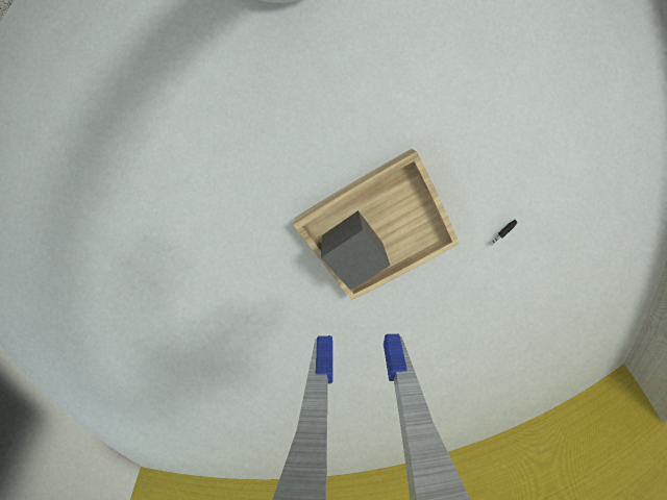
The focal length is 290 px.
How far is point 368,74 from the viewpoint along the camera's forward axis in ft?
0.630

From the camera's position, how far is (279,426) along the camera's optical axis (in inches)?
17.36

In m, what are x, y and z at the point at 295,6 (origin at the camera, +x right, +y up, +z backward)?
(-0.029, 0.186, -0.163)

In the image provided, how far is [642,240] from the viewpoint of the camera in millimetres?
265

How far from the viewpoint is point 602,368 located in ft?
1.430

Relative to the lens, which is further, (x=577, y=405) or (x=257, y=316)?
(x=577, y=405)

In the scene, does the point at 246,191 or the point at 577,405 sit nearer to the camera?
the point at 246,191

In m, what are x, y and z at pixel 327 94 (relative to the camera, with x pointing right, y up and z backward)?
(-0.004, 0.120, -0.200)

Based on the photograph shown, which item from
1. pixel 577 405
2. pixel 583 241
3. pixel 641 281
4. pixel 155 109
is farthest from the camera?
pixel 577 405

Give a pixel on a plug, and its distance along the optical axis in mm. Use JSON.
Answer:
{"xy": [504, 231], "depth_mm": 252}

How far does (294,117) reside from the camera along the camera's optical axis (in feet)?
0.684

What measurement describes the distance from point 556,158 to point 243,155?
299 mm

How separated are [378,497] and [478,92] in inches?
31.33

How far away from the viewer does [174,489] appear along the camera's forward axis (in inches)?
25.44

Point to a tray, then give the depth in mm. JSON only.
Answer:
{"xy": [389, 217], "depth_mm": 248}

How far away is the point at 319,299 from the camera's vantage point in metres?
0.295

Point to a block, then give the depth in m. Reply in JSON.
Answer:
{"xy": [353, 251], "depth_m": 0.219}

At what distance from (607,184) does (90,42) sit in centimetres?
58.1

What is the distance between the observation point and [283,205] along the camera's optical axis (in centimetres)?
24.5

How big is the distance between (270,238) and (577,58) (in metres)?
0.362
